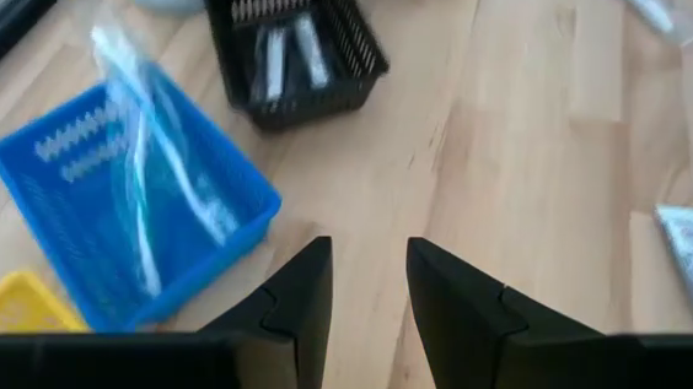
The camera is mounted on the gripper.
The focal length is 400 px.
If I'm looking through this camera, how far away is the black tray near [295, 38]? 0.346 m
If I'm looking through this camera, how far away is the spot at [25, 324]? 0.208 m
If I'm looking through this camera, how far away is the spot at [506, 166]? 0.303 m
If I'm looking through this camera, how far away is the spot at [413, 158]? 0.304 m
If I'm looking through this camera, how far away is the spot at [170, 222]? 0.269 m
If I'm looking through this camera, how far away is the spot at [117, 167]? 0.292 m
